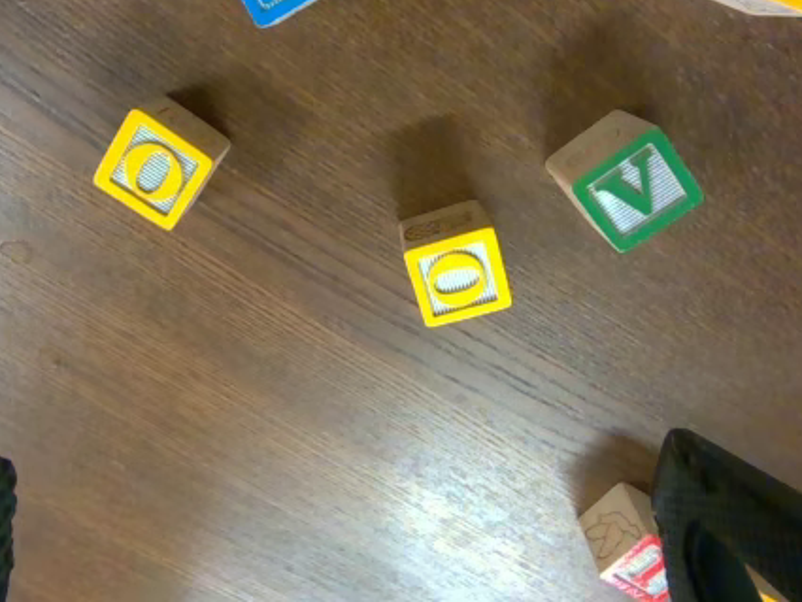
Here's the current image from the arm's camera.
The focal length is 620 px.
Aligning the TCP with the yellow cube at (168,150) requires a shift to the left.
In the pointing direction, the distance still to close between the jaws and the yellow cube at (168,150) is 12cm.
